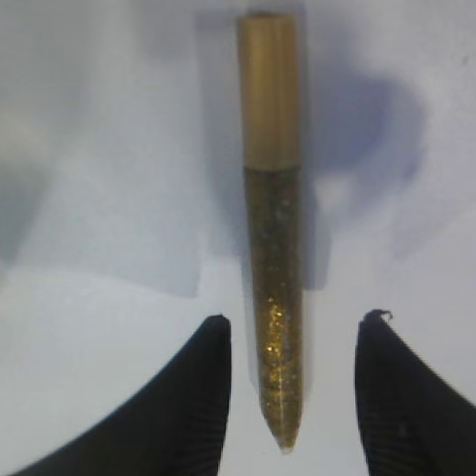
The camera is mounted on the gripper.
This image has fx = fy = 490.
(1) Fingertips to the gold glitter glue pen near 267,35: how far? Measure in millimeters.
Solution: around 73 mm
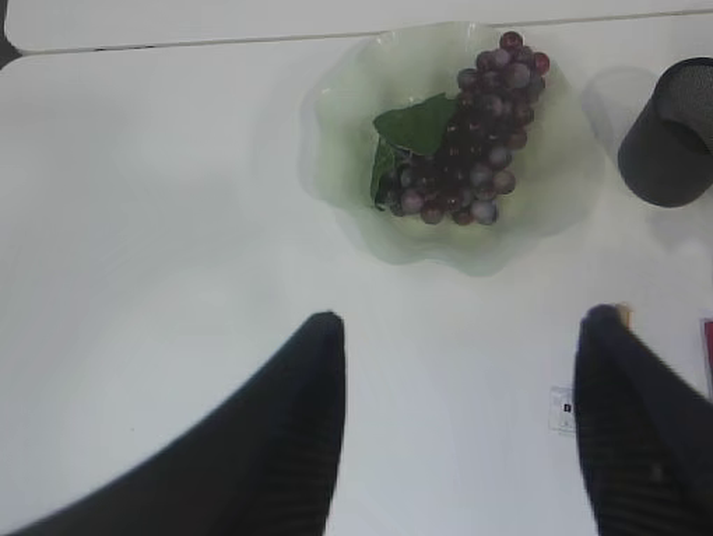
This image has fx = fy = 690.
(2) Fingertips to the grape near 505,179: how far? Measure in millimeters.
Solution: around 397 mm
